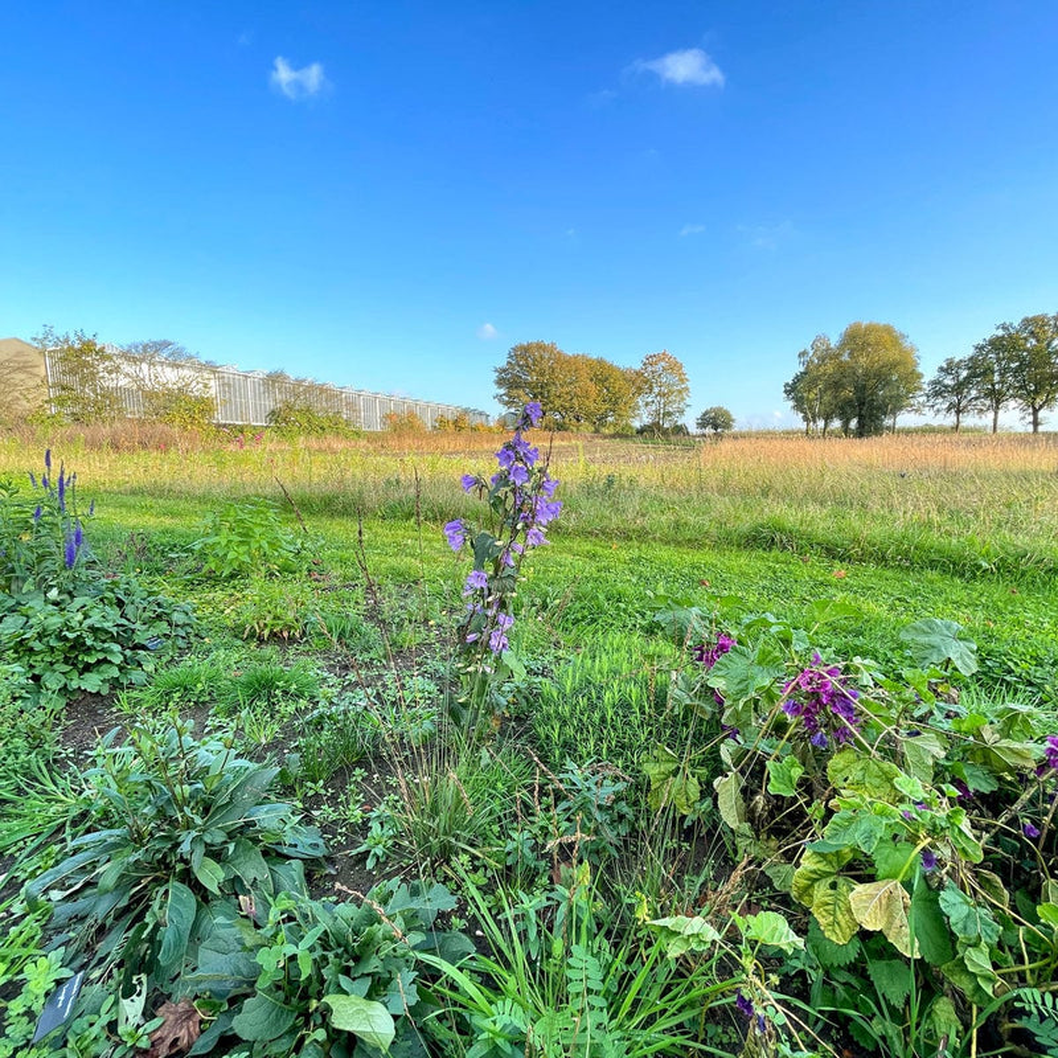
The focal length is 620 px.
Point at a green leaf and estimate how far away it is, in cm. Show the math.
Pixel: (177, 925)
Endpoints: (169, 968), (183, 884)
Size in pixels = √((183 - 169)² + (968 - 884)²) = 85 px
Real size ≈ 13.1 cm
Depth = focal length · real size / size in pixels = 620 · 13.1 / 85 = 95.6 cm
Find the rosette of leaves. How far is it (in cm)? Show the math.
Pixel: (169, 853)
Endpoints: (53, 940), (278, 769)
Size in pixels = √((278 - 53)² + (940 - 769)²) = 283 px
Real size ≈ 47.9 cm
Depth = focal length · real size / size in pixels = 620 · 47.9 / 283 = 104.9 cm
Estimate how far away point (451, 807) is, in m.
1.148
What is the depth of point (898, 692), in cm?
108.8
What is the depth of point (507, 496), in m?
1.287
